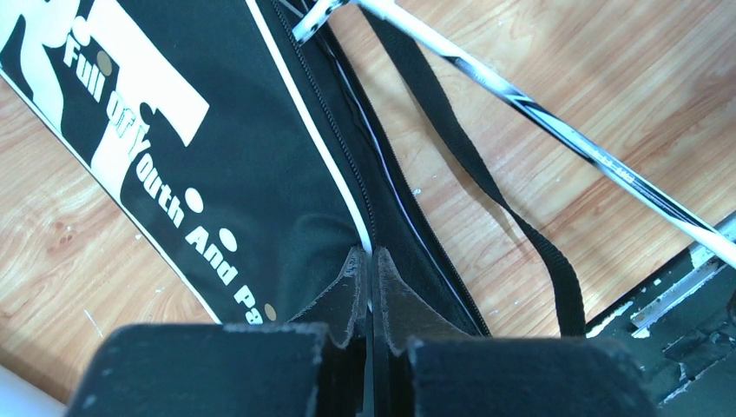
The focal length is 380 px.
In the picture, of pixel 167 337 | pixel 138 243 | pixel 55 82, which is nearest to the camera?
pixel 167 337

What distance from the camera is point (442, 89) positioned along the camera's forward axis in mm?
241

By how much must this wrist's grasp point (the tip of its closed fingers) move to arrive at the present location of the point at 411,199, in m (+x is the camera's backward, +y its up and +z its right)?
(-0.095, 0.026, 0.025)

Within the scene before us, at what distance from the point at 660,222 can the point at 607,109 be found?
80mm

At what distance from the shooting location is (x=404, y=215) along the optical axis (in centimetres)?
24.2

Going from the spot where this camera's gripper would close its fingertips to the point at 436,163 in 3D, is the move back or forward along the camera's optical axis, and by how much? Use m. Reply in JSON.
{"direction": "forward", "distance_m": 0.094}

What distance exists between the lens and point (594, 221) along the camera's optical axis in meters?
0.240

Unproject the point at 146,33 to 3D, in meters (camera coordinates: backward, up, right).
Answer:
(-0.178, 0.086, -0.110)

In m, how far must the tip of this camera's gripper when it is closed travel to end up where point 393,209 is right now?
0.093

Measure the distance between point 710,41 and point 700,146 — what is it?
0.212ft

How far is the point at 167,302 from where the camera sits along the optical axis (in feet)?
0.851

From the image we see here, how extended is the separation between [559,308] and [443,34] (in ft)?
0.632

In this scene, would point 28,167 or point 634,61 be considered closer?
point 634,61

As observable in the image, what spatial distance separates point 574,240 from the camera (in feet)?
0.790

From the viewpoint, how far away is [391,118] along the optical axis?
0.800 ft

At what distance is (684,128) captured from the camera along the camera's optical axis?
234 millimetres

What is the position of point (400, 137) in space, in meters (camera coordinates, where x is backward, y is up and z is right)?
(-0.244, 0.048, 0.017)

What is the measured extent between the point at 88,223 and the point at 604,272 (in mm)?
351

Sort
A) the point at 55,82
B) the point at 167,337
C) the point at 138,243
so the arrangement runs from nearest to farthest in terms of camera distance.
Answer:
the point at 167,337, the point at 55,82, the point at 138,243

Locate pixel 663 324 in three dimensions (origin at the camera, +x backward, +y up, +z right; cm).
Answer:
(-24.0, -7.3, 18.7)

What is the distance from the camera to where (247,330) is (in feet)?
0.112

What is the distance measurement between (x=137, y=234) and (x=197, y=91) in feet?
0.435

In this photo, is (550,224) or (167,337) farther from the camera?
(550,224)

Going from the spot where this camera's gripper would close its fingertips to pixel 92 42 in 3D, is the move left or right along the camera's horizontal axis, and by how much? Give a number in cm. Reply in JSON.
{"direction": "left", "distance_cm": 14.4}

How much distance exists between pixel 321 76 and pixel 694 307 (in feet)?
0.922

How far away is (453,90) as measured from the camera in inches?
9.48
